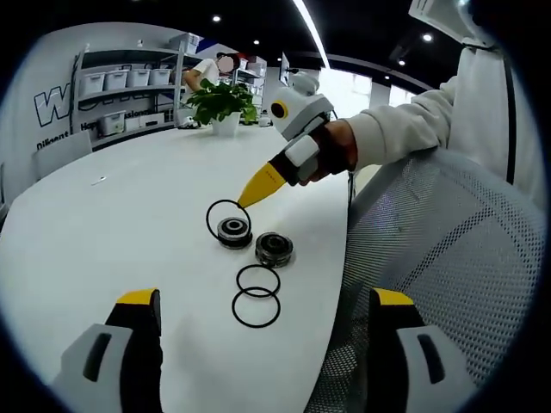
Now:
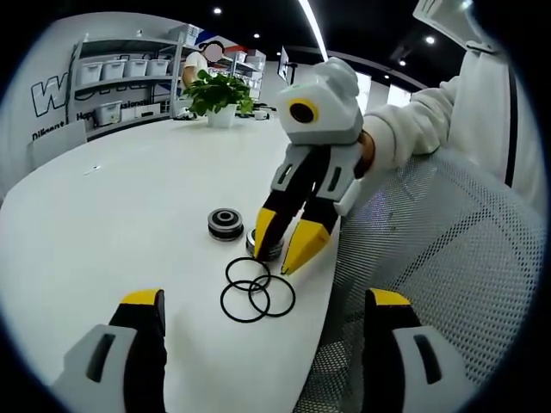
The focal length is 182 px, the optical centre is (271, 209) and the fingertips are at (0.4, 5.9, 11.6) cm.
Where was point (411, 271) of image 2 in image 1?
[417, 272]
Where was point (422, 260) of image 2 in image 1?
[427, 261]
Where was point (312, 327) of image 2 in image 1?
[321, 330]
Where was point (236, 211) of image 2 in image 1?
[245, 220]
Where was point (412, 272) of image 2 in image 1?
[418, 273]
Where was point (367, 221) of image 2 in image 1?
[374, 223]
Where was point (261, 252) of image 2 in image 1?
[270, 259]
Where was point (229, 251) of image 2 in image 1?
[239, 259]
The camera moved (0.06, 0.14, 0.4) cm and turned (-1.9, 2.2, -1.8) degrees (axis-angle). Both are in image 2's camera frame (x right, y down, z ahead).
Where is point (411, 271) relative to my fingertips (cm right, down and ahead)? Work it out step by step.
Same point in image 1: (417, 272)
Lens distortion: too large to triangulate
Depth ≈ 14.2 cm
Right of the camera ≈ 14.7 cm
Down from the camera ≈ 6.5 cm
Offset = (right, down, depth) - fingertips = (14.7, 6.5, 14.2) - (0.4, 5.9, 11.6) = (14.3, 0.6, 2.6) cm
Is that point where the fingertips would close? no
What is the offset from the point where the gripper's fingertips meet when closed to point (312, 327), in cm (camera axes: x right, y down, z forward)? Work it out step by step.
Same point in image 1: (321, 330)
Lens distortion: too large to triangulate
Depth ≈ 13.2 cm
Right of the camera ≈ 3.5 cm
Down from the camera ≈ 10.3 cm
Offset = (right, down, depth) - fingertips = (3.5, 10.3, 13.2) - (0.4, 5.9, 11.6) = (3.1, 4.4, 1.6) cm
Is that point where the fingertips would close? no
